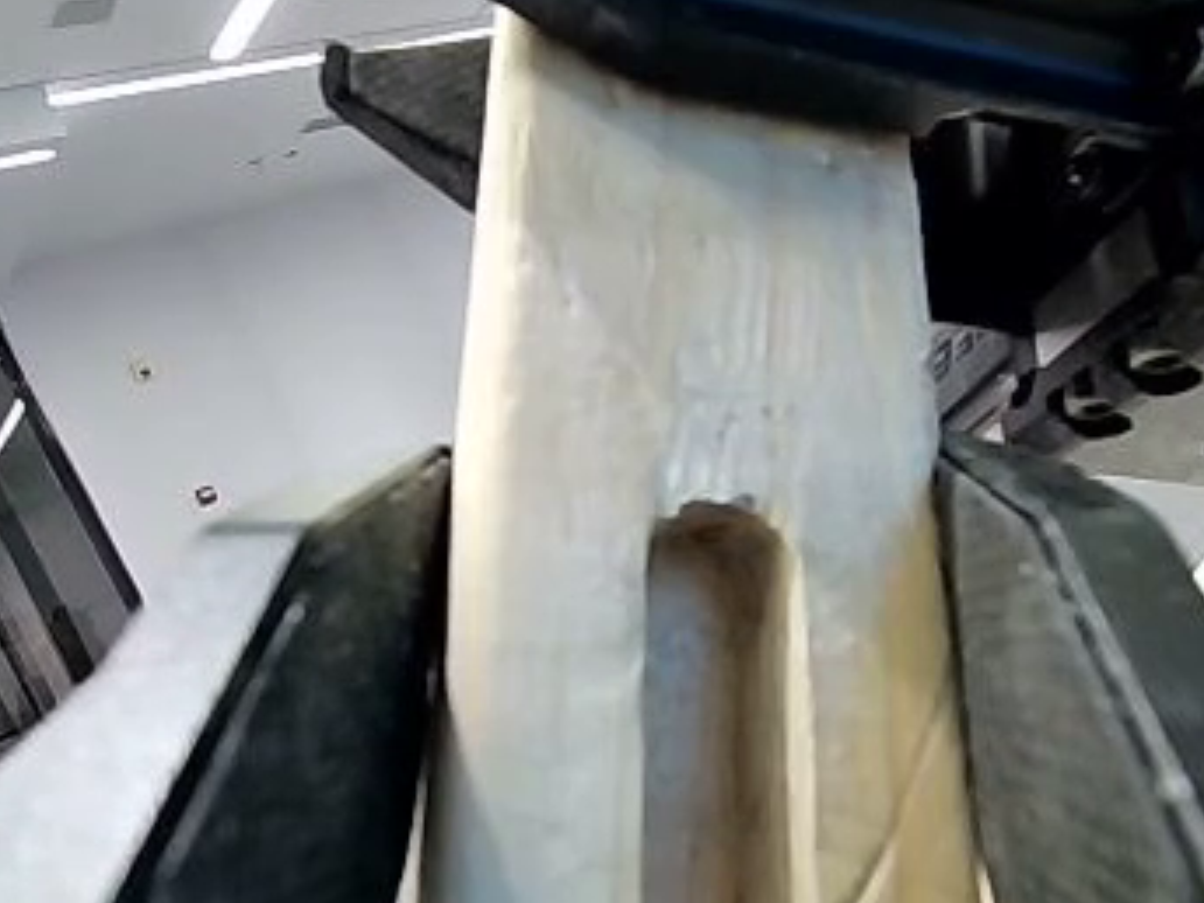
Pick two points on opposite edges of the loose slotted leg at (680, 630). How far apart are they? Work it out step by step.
True span: about 3.7 cm
Edge pixels: (449, 630), (943, 630)
Apparent span = 943 - 449 = 494 px
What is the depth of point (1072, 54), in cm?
9.5
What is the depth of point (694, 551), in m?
0.085
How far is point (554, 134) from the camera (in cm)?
8.8
